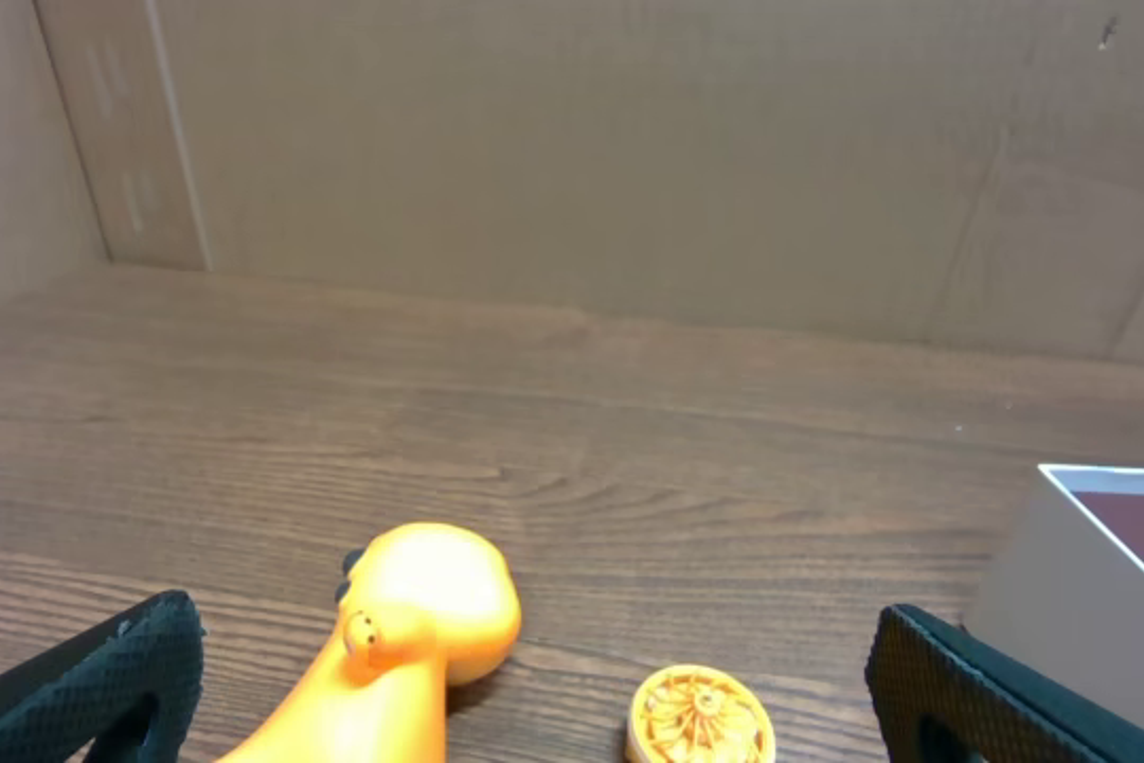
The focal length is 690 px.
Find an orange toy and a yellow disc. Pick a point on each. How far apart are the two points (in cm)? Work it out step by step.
Orange toy: at (426, 624), depth ≈ 23.1 cm
Yellow disc: at (695, 713), depth ≈ 24.8 cm
Gap across the image ≈ 10.2 cm
Depth gap = 24.8 - 23.1 = 1.7 cm
Distance = √(gap across the image² + depth gap²) = √(10.2² + 1.7²) = 10.3 cm
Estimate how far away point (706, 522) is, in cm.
37.5
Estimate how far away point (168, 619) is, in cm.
8.7
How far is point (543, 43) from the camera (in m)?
0.515
